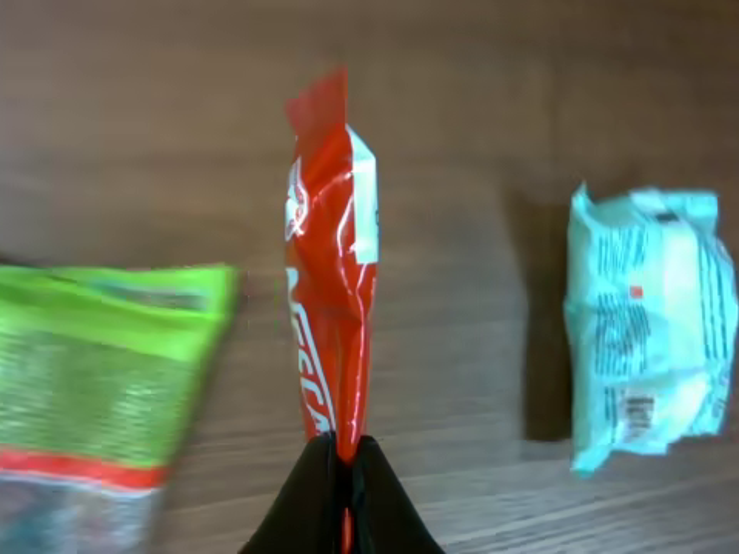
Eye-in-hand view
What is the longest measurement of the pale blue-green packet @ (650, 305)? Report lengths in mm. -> 123
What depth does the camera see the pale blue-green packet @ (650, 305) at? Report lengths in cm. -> 22.0
